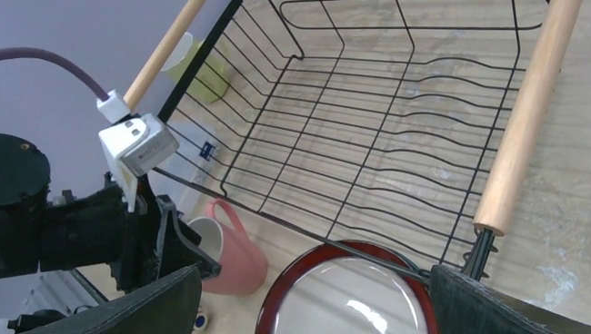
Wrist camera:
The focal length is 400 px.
Depth to the surface at (x=107, y=332), please. Give it in centimeters.
Answer: 8.2
From where this photo was taken, how far away is the surface at (x=82, y=330) in centimeters?
Answer: 8.0
Depth estimate for the surface at (x=55, y=191), please. Give it in centimeters.
Answer: 75.5
Pick the farther one: the surface at (x=208, y=52) or the surface at (x=265, y=325).
Answer: surface at (x=208, y=52)
